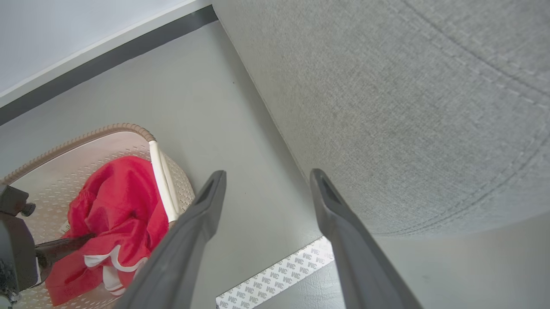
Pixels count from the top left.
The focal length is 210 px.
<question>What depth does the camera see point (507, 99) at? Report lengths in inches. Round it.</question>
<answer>3 in.</answer>
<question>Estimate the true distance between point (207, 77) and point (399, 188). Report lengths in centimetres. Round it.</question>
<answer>49 cm.</answer>
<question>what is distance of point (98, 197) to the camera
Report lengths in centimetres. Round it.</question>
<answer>33 cm.</answer>
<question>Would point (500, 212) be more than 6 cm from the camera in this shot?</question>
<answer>Yes.</answer>
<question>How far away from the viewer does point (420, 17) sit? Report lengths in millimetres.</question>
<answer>98 mm.</answer>
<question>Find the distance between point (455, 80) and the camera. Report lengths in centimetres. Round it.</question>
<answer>10 cm.</answer>
